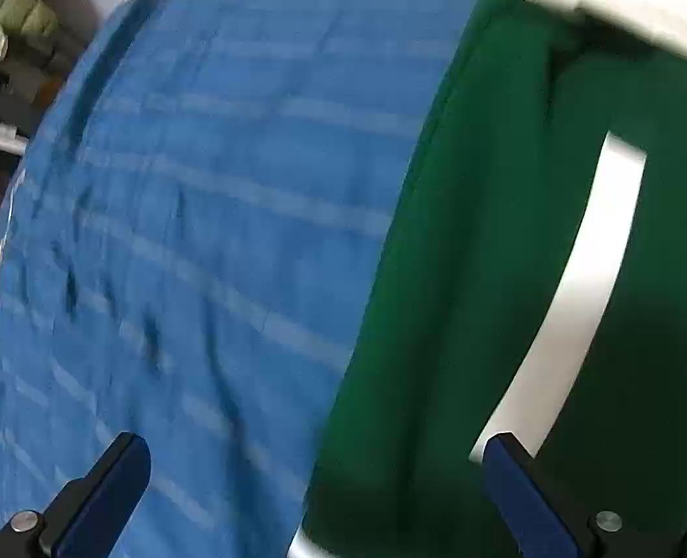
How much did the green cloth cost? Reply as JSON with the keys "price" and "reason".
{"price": null, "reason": "The price can't be told from what I see."}
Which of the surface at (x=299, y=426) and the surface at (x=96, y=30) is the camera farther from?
The surface at (x=96, y=30)
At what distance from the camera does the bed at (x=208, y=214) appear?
~24.7 centimetres
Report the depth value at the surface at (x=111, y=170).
~31.8 centimetres
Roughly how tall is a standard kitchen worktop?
About 90 cm.
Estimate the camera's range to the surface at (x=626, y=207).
~15.2 centimetres
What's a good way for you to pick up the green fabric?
Pinch a fold gently, then lift slowly.
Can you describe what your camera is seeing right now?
I see a dark green piece of fabric with a white stripe lying beside a blue cloth with pale lines, with the tips of my gripper at the bottom of the view and some blurry clutter in the top left corner.
